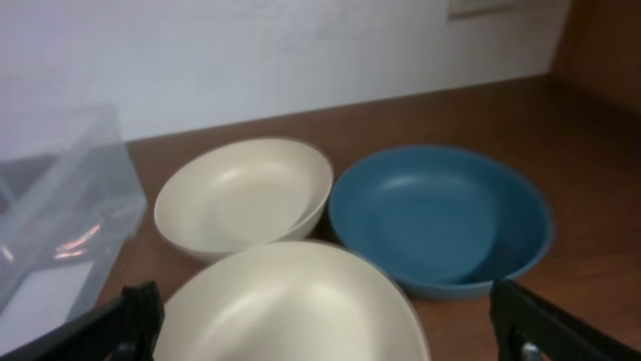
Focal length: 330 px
Guess how far the spot at pixel 343,69 is from the lens. Answer in cm.
59.1 centimetres
depth check: the spot at pixel 146,157 vs the spot at pixel 127,332, which is farther
The spot at pixel 146,157
Which one's nearer, the spot at pixel 371,65 or the spot at pixel 215,228?
The spot at pixel 215,228
Guess how far the spot at pixel 263,37 is from the lens. Answer in cm.
54.2 centimetres
Along the viewing direction, how far away is the spot at pixel 414,74 in cm?
61.5 centimetres
how far the spot at pixel 343,69 from the spot at pixel 127,332
Answer in cm.
57.0 centimetres
Could you work out the distance between the spot at pixel 371,65 and the spot at pixel 263,37 in cm?
19.7 centimetres
